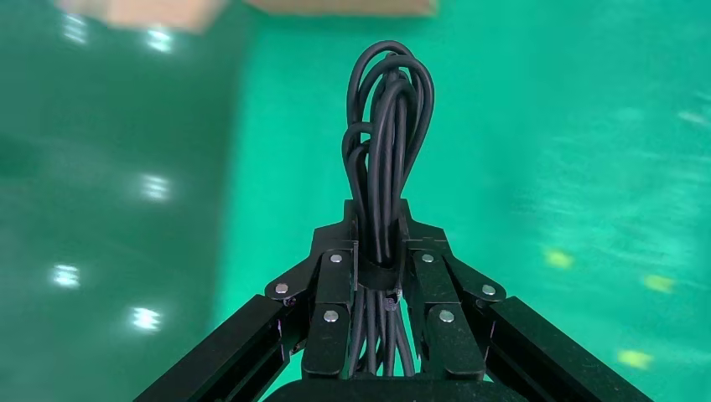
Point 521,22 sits twenty-six centimetres from the camera.
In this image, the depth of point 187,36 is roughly thirty-six centimetres.
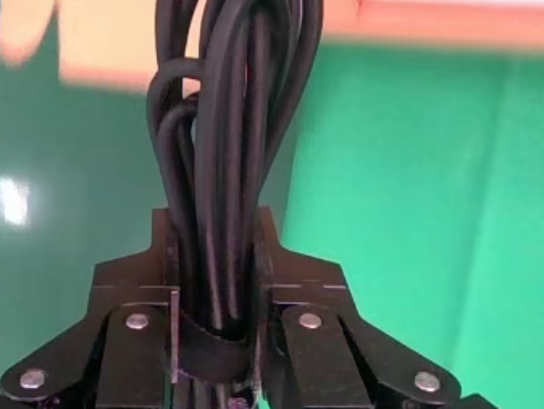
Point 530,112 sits thirty-four centimetres from the camera.
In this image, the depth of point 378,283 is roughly thirty-nine centimetres.
